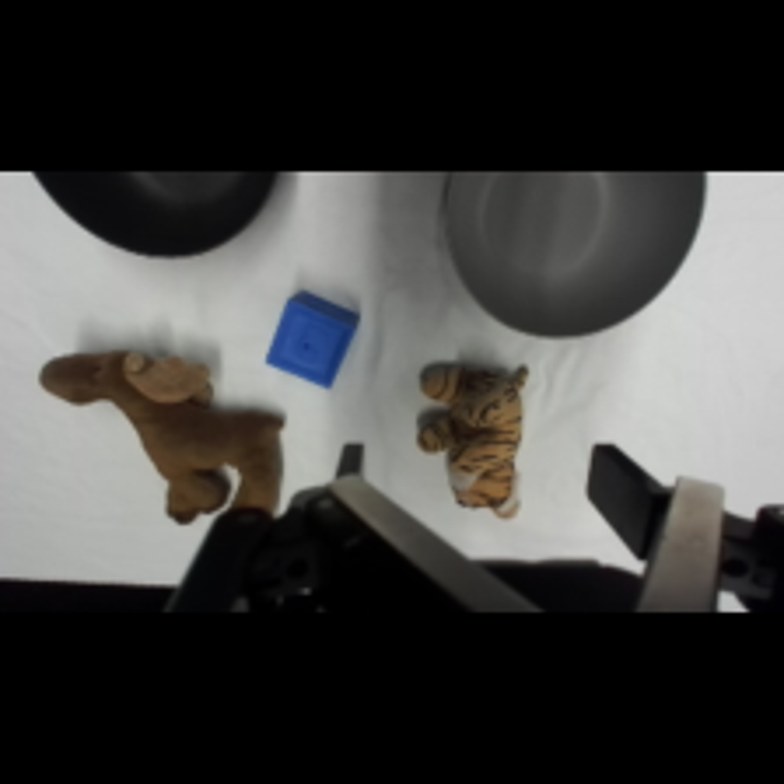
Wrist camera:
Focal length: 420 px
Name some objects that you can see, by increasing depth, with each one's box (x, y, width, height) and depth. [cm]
1. black bowl: [35, 172, 241, 84], 32.4 cm
2. blue block: [266, 294, 94, 94], 33.2 cm
3. brown plush toy: [42, 354, 242, 171], 35.0 cm
4. gray bowl: [444, 172, 263, 164], 36.0 cm
5. tiger plush toy: [420, 368, 108, 150], 36.4 cm

